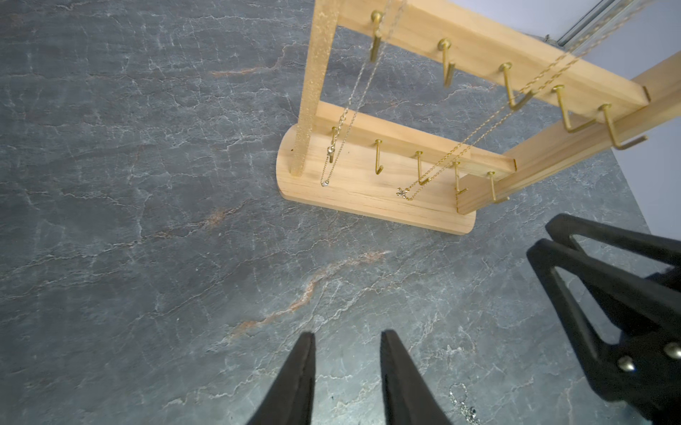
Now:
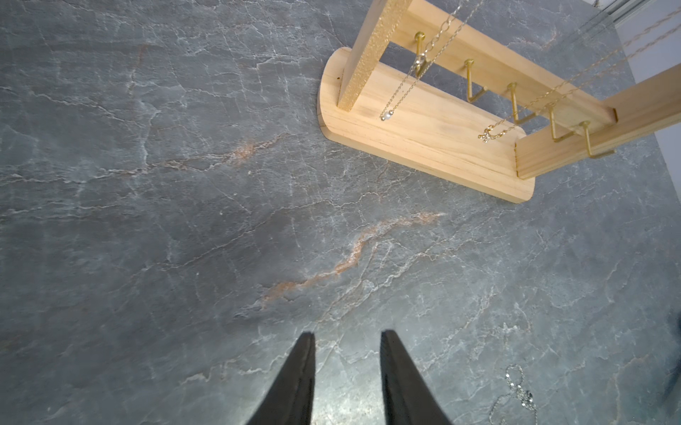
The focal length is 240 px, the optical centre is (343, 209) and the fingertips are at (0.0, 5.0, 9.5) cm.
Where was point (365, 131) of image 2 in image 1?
[314, 191]
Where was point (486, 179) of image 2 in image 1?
[426, 218]
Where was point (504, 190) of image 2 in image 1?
[444, 226]
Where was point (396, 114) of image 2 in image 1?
[341, 174]
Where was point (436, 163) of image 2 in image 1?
[378, 209]
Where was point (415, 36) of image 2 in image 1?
[332, 128]
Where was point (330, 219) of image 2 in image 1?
[286, 265]
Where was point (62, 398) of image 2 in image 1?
[77, 420]
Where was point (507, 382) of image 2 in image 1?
[450, 399]
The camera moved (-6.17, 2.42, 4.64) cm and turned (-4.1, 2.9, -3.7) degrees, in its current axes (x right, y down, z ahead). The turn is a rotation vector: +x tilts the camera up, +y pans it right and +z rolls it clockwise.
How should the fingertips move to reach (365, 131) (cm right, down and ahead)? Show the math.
Same point in image 1: (314, 191)
Lens distortion: small
With the camera's turn undone = (314, 191) rotated by (4.1, -2.9, 3.7) degrees = (303, 171)
Disparity in x = 303 − 365 = -62 px
Pixels from centre = 303 − 343 = -40 px
Depth = (focal length × move right − pixels from centre × move ahead) ÷ disparity = (240 × (-6.17) − (-40) × 4.64) ÷ (-62) = (-1480.8 − (-185.6)) ÷ (-62) = -1295.2 ÷ (-62) = 20.9 cm
Right of the camera ≈ 1.9 cm
Down from the camera ≈ -6.3 cm
From the fingertips = (right, down, depth) − fingertips = (1.9, -6.3, 20.9) − (0.0, 5.0, 9.5) = (1.9, -11.3, 11.4) cm
Is that point where the fingertips would close? no
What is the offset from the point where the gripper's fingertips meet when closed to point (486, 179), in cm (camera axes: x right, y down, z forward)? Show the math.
Same point in image 1: (426, 218)
Lens distortion: small
With the camera's turn undone = (426, 218) rotated by (4.1, -2.9, 3.7) degrees = (412, 206)
Disparity in x = 412 − 486 = -74 px
Pixels from centre = 412 − 343 = 69 px
Depth = (focal length × move right − pixels from centre × move ahead) ÷ disparity = (240 × (-6.17) − 69 × 4.64) ÷ (-74) = (-1480.8 − 320.16) ÷ (-74) = -1800.96 ÷ (-74) = 24.3 cm
Right of the camera ≈ 14.5 cm
Down from the camera ≈ -2.8 cm
From the fingertips = (right, down, depth) − fingertips = (14.5, -2.8, 24.3) − (0.0, 5.0, 9.5) = (14.5, -7.8, 14.8) cm
Is that point where the fingertips would close? no
